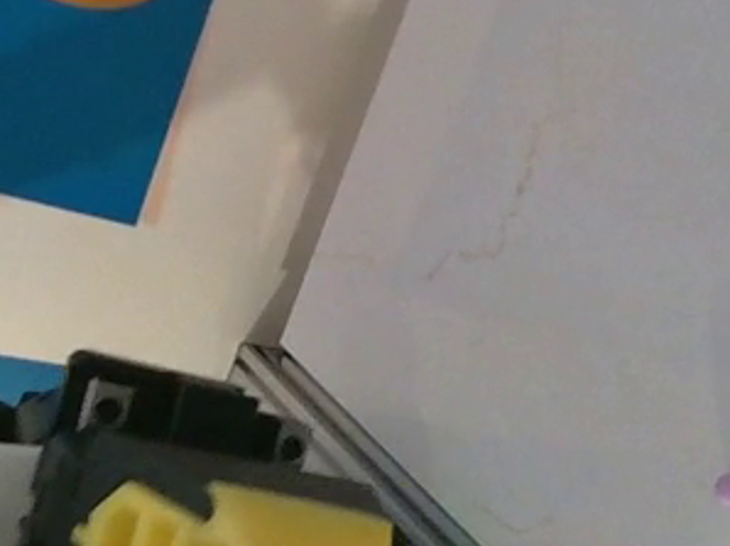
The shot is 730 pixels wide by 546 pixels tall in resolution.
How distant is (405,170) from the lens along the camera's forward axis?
0.690m

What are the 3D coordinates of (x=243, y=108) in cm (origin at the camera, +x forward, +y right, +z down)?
(75.8, -9.7, -13.1)

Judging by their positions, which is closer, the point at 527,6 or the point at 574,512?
the point at 574,512

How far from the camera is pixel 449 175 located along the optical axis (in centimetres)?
64.8

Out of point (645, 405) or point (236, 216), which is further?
point (236, 216)

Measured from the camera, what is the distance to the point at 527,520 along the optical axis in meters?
0.530

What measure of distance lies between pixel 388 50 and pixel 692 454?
430 millimetres

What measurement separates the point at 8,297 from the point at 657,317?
1.563 ft

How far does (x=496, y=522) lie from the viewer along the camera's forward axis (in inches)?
21.59

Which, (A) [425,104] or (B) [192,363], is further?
(B) [192,363]

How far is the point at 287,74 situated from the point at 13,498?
1.951 ft

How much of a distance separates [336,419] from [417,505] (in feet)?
0.359

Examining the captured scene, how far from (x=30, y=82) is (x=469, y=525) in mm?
425

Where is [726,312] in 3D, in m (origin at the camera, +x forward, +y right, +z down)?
(0.455, 0.169, 0.018)

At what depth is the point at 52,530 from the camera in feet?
0.622

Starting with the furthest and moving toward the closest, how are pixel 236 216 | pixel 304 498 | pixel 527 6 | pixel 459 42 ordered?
pixel 236 216, pixel 459 42, pixel 527 6, pixel 304 498

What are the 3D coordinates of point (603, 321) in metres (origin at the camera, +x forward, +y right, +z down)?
(0.514, 0.126, 0.026)

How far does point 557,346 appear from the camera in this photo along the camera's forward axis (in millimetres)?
538

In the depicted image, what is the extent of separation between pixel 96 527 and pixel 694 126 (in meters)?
0.401

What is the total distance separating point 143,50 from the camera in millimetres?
703

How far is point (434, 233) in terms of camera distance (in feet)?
2.128

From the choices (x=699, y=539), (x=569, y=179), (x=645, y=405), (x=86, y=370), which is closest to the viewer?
(x=86, y=370)

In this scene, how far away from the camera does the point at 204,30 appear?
2.366 feet
